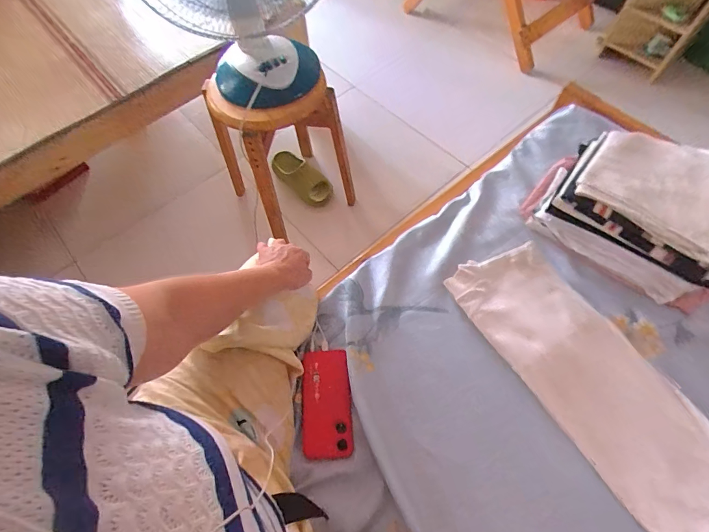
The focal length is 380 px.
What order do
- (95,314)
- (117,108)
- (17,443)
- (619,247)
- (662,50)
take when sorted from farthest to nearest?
(662,50) > (117,108) > (619,247) > (95,314) > (17,443)

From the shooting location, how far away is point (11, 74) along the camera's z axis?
107.0 cm

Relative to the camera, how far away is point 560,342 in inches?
25.38

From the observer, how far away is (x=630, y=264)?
668mm

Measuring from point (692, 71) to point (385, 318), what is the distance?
6.074ft

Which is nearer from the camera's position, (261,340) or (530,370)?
(261,340)

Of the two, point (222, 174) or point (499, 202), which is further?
point (222, 174)

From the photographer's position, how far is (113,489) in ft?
0.726

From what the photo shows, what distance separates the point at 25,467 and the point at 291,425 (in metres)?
0.423

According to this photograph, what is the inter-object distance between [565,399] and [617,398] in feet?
0.255

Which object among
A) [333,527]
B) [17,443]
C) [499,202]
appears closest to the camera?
[17,443]

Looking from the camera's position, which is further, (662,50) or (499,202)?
(662,50)

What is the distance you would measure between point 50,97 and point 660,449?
5.027 ft

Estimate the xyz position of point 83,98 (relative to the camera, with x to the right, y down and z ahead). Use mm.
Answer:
(-705, -436, 985)

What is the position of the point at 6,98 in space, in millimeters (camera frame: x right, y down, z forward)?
(-971, -467, 1058)

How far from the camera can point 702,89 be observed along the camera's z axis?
59.63 inches

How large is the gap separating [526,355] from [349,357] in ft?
0.976

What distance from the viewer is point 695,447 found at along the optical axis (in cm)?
56.6

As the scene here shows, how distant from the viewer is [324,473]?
1.910 feet

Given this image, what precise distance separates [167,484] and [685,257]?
2.493ft

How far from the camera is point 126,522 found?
21.9 cm

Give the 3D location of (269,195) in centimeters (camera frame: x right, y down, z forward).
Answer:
(-24.0, -19.8, 106.7)

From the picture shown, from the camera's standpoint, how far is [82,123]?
0.982 metres
